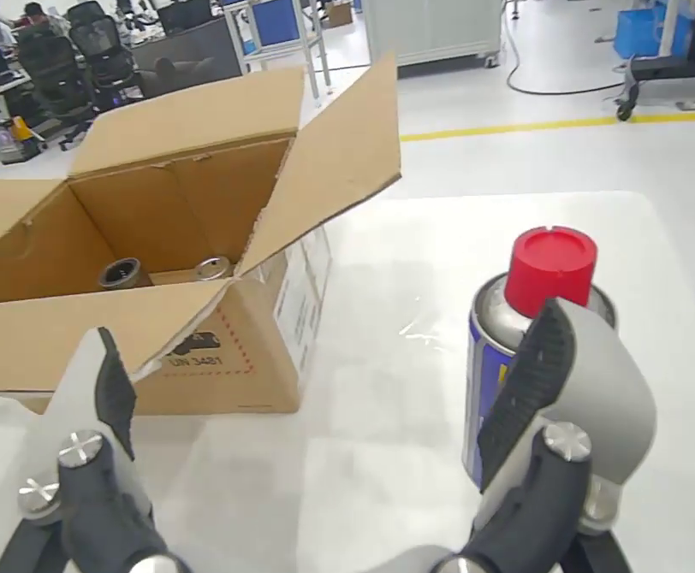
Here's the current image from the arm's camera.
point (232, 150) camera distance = 44.5 cm
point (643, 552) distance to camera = 23.8 cm
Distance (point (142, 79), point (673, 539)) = 468.7 cm
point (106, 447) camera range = 7.5 cm
